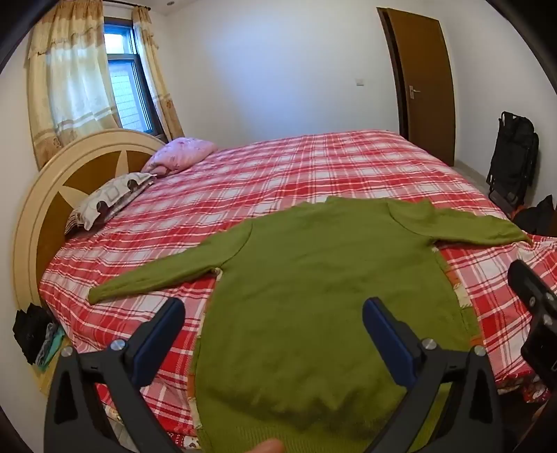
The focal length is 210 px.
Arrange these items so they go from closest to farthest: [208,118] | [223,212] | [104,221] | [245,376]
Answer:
[245,376], [223,212], [104,221], [208,118]

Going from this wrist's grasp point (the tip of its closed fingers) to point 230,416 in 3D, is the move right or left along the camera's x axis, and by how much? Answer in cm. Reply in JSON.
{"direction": "left", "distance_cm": 4.7}

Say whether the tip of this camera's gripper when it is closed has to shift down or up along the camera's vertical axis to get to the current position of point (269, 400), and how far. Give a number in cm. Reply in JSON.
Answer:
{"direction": "down", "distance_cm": 15.2}

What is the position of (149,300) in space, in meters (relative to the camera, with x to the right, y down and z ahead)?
(-0.234, 0.120, 0.347)

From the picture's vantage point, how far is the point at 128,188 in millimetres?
1002

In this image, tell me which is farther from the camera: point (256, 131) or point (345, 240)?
point (256, 131)

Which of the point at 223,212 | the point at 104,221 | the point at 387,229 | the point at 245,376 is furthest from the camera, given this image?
the point at 104,221

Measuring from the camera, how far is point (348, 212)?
0.46 meters

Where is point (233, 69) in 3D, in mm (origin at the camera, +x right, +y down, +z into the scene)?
(-432, -1877, 1807)

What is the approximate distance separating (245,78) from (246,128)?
2.017 ft

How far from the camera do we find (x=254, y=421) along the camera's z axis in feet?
0.57

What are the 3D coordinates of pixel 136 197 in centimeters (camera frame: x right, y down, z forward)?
(-79.9, -24.2, 106.5)

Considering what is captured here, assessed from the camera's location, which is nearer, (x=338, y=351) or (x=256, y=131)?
(x=338, y=351)

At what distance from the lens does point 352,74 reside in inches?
66.43

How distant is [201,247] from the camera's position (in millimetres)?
475

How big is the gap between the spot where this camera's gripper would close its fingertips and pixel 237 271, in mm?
246

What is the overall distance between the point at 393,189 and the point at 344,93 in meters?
2.00

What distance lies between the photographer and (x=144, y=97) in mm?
1466

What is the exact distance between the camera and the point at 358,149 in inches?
35.01

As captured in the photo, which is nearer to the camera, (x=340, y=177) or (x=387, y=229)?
(x=387, y=229)

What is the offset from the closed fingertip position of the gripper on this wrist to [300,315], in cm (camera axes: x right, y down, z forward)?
(4.0, 7.3, 15.0)

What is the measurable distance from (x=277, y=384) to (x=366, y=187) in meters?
0.54

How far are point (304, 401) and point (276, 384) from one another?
0.128 ft

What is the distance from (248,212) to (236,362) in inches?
16.46

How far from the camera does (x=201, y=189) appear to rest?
32.41 inches

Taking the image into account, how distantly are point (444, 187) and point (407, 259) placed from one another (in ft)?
1.23

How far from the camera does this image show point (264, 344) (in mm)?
254
